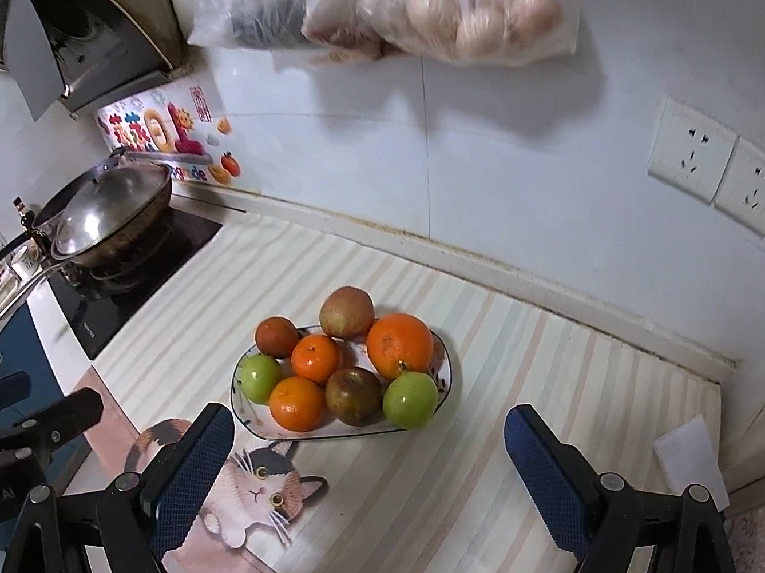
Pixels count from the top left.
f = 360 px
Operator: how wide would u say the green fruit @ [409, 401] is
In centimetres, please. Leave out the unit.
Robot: 5
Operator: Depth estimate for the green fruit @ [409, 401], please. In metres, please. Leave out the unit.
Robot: 0.35
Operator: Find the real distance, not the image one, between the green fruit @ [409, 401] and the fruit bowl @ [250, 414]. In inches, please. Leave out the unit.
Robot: 8
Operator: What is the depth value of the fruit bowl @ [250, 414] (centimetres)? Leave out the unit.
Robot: 41
